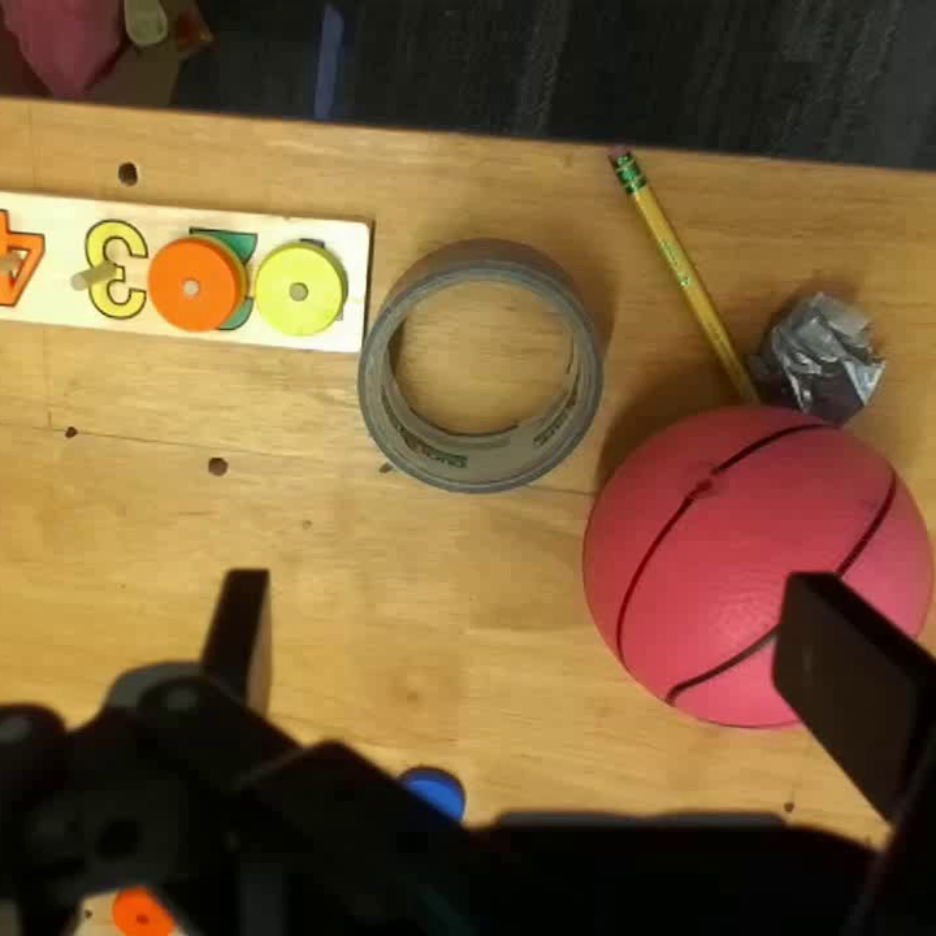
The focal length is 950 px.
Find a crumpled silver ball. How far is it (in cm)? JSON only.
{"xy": [820, 359], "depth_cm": 36.2}
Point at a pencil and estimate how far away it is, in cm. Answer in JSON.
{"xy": [688, 280], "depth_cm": 37.1}
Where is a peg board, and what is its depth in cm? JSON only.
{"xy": [103, 273], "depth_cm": 40.1}
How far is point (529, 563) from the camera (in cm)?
43.4
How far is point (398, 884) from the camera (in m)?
0.080
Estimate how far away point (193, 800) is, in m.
0.105
